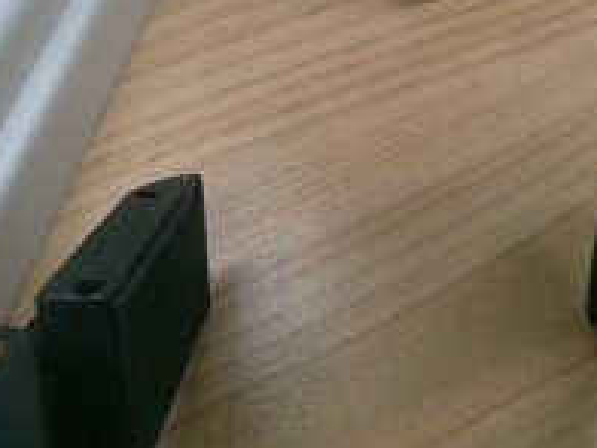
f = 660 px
### how far away is point (7,227) from point (169,355)
(in m)
About 0.042 m.

### what is distance of point (169,355) to the camera
(in m)
About 0.081 m.

### Which object has the greater depth, point (257,7) or point (306,403)?
Point (257,7).

### In terms of distance to the camera, which is greater: point (16,184) or point (336,28)?
Point (336,28).

### Find the distance between point (7,227) and the camera. (in m)
About 0.107 m.

